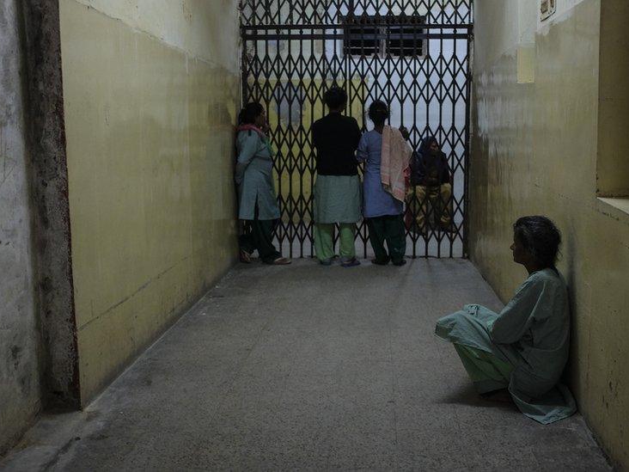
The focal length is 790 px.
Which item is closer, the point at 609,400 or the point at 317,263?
the point at 609,400

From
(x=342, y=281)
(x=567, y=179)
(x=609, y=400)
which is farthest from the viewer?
(x=342, y=281)

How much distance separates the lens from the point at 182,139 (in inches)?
218

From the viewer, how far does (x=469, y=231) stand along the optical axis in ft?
26.4

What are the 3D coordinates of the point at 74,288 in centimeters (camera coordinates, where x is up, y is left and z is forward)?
(-23, 106, 356)

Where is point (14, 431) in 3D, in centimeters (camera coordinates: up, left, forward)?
(-79, 122, 329)

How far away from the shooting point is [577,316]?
351cm

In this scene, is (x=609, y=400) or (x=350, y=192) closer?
(x=609, y=400)

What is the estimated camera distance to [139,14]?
4.52 metres

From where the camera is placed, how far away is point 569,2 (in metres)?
3.76

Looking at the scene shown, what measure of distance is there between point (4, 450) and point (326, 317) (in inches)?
106

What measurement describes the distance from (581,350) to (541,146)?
138 centimetres

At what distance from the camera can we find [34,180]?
3.44 metres

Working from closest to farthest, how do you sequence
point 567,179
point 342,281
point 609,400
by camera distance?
1. point 609,400
2. point 567,179
3. point 342,281

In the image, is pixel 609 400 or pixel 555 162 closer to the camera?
pixel 609 400

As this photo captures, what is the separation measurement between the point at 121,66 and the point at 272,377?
181 cm

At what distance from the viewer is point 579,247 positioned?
11.5ft

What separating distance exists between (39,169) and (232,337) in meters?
1.95

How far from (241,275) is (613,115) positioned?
443 cm

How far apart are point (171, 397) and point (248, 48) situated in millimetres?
5157

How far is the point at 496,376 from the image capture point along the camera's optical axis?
3.71 metres

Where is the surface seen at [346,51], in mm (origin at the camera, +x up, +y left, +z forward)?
(1855, -324, 7974)

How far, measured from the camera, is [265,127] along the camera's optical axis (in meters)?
7.85
